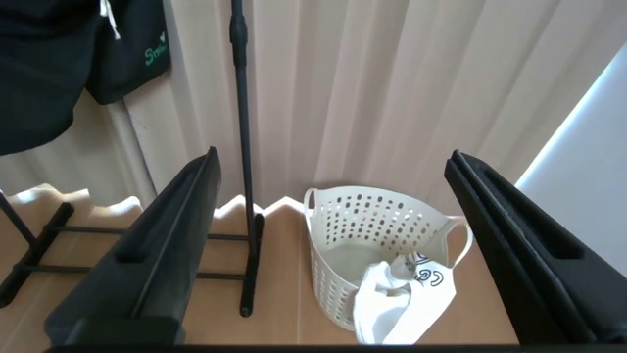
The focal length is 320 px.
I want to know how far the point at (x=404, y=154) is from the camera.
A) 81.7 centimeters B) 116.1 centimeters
B) 116.1 centimeters
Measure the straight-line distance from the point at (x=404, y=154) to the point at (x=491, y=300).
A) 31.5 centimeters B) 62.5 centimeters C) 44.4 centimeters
B) 62.5 centimeters
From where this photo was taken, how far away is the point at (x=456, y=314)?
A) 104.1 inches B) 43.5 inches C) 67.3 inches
B) 43.5 inches
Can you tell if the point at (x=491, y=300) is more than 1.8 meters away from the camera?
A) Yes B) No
B) No
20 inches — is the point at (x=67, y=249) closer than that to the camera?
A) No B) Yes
A) No
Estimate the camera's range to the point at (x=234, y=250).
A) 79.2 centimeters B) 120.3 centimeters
B) 120.3 centimeters
